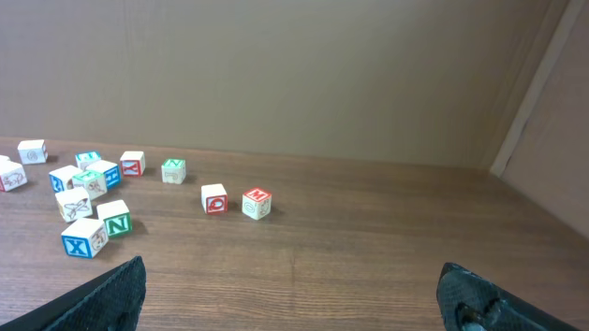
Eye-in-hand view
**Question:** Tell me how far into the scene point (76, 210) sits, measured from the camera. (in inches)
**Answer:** About 14.8 in.

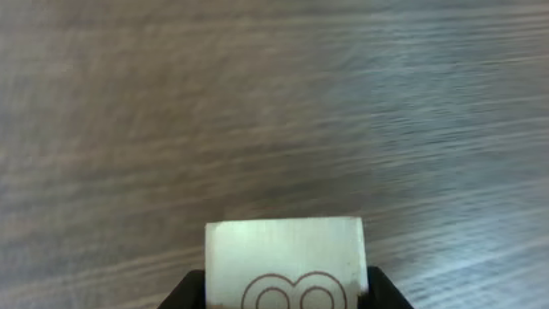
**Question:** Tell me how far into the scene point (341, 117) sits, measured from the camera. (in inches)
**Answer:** About 5.3 in.

